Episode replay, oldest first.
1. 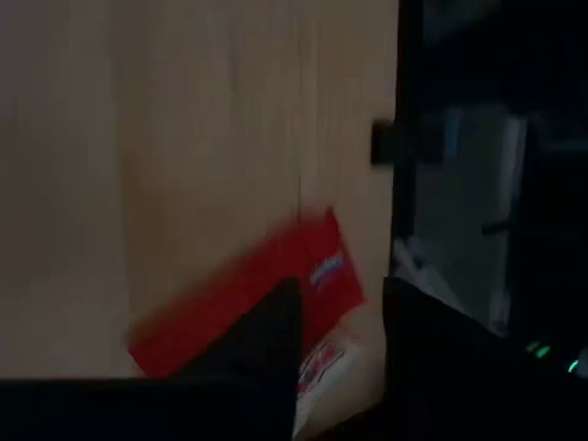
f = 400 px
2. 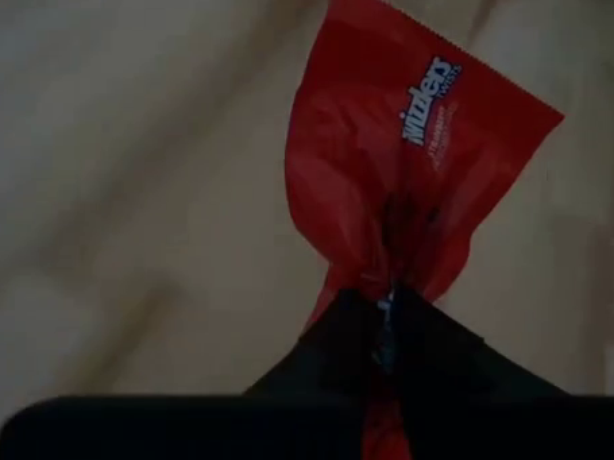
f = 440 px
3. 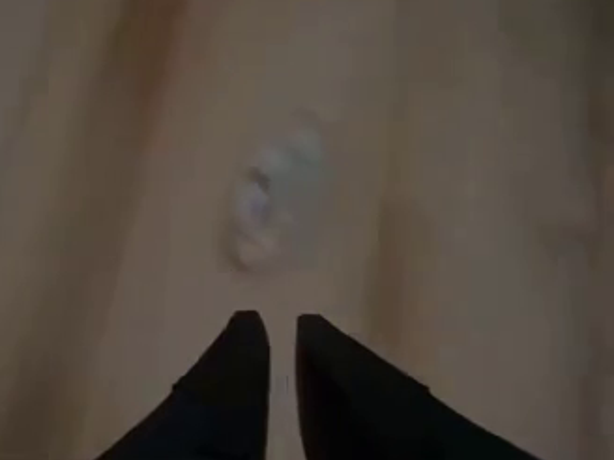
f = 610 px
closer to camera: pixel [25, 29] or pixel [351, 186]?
pixel [25, 29]
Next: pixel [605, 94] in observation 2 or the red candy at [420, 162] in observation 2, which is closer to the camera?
the red candy at [420, 162] in observation 2
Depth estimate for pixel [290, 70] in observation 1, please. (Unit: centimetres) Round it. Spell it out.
nineteen centimetres
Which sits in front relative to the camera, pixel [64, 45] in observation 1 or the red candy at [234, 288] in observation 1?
pixel [64, 45] in observation 1
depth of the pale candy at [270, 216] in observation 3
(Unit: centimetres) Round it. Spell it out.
twenty-six centimetres
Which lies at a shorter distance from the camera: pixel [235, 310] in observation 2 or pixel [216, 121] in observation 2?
pixel [235, 310] in observation 2
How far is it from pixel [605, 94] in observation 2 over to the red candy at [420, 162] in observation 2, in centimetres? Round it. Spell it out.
thirty-four centimetres
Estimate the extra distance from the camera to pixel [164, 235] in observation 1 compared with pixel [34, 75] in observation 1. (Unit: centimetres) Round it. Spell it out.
three centimetres
